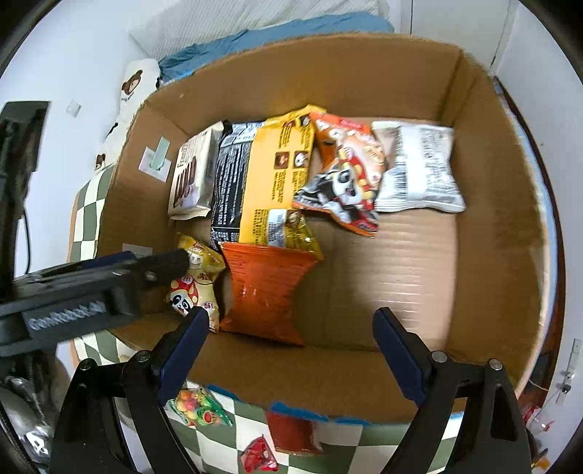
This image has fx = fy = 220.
Compute the depth of the surface at (270, 339) in camera coordinates. Answer in a sentence.
Answer:
The surface at (270, 339) lies at roughly 21.7 cm from the camera.
Compute the depth of the surface at (155, 203) in camera coordinates. Answer in a sentence.
Answer:
The surface at (155, 203) lies at roughly 24.1 cm from the camera.
Compute the depth of the surface at (179, 102) in camera coordinates. Answer in a sentence.
Answer:
The surface at (179, 102) lies at roughly 20.4 cm from the camera.
Compute the depth of the surface at (162, 93) in camera coordinates. Answer in a sentence.
Answer:
The surface at (162, 93) lies at roughly 18.3 cm from the camera.
Compute the depth of the surface at (161, 212) in camera coordinates. Answer in a sentence.
Answer:
The surface at (161, 212) lies at roughly 25.2 cm from the camera.
Compute the depth of the surface at (262, 394) in camera coordinates. Answer in a sentence.
Answer:
The surface at (262, 394) lies at roughly 10.7 cm from the camera.
